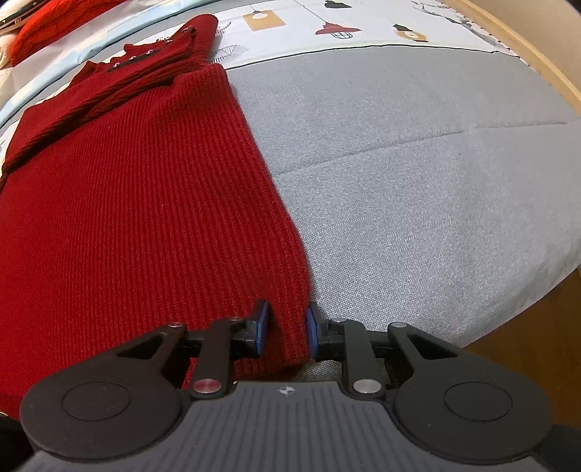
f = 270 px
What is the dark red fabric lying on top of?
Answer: a light grey cloth
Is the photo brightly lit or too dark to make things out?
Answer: brightly lit
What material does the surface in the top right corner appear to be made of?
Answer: wood
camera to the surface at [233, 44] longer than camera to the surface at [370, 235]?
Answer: Yes
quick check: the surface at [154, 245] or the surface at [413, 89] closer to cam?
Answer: surface at [154, 245]
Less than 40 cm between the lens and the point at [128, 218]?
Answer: Yes
